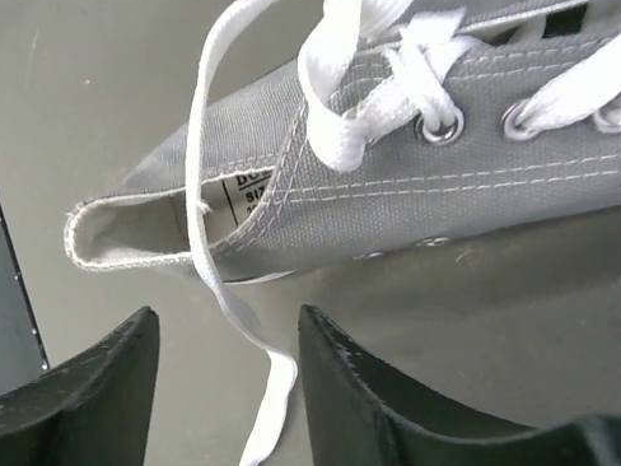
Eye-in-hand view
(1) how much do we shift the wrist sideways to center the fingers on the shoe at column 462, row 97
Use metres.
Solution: Right 0.049 m
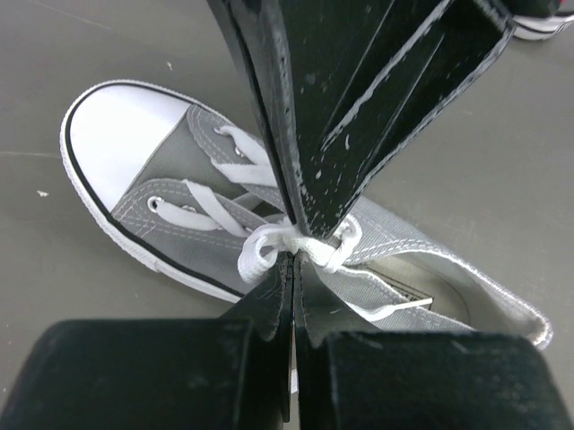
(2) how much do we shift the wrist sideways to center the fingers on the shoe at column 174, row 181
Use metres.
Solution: Left 0.058 m
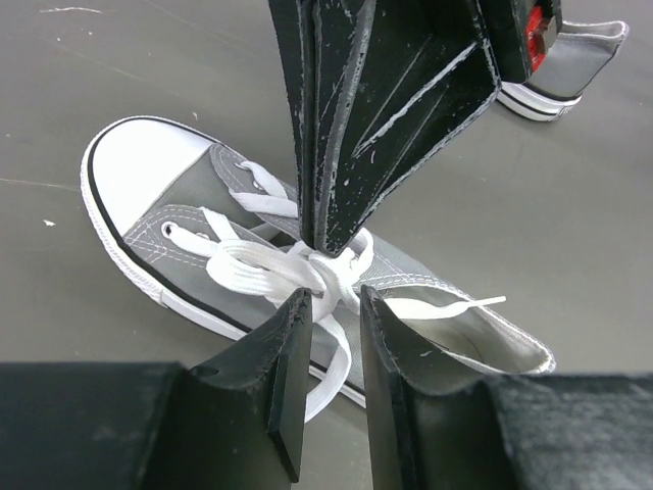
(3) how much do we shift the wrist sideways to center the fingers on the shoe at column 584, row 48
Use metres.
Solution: Right 0.174 m
